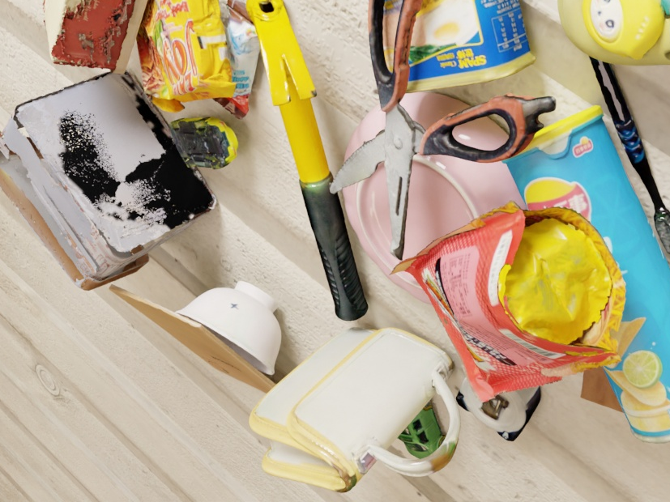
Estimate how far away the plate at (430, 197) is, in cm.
58.7
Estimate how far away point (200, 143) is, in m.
0.699
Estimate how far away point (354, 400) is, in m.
0.603
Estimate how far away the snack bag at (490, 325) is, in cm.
49.6
